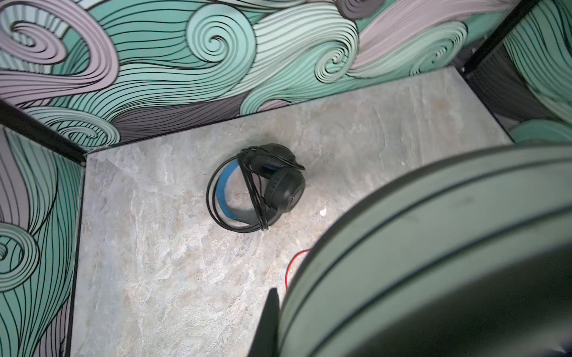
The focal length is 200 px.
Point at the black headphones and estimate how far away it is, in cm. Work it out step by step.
Location: (269, 160)
Edge pixels: (214, 220), (294, 156)
Apparent size = √((294 − 214)² + (220 − 156)²) = 102 px
True size ≈ 23.2 cm
Distance from the camera = focal length × true size / apparent size = 200 × 23.2 / 102 = 45.5 cm
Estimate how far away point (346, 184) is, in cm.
50.5
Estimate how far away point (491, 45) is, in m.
0.590
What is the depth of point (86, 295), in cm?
41.9
